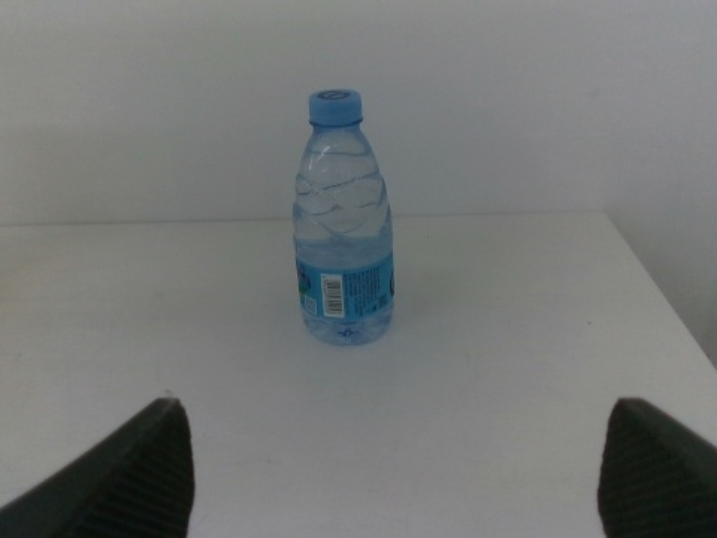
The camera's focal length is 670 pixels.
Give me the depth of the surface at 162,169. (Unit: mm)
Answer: I'd say 646 mm.
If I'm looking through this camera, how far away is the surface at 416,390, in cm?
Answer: It's roughly 42.3 cm from the lens.
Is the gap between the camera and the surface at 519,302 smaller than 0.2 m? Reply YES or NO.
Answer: NO.
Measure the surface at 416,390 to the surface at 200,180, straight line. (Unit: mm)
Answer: About 337 mm apart.
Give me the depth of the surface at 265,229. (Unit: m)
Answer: It's 0.644 m away.
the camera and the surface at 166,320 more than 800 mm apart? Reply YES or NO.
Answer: NO.
